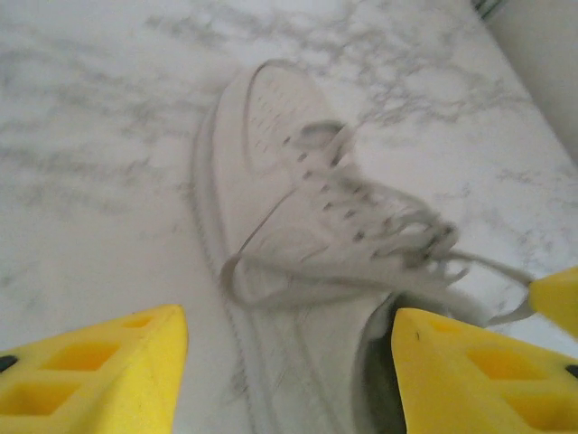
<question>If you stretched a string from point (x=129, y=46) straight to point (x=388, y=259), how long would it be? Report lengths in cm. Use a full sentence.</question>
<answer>The segment joining point (x=129, y=46) and point (x=388, y=259) has a length of 24.4 cm.</answer>
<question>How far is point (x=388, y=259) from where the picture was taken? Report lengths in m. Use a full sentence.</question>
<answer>From where the picture was taken, point (x=388, y=259) is about 0.141 m away.</answer>
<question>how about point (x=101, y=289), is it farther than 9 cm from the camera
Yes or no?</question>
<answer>Yes.</answer>
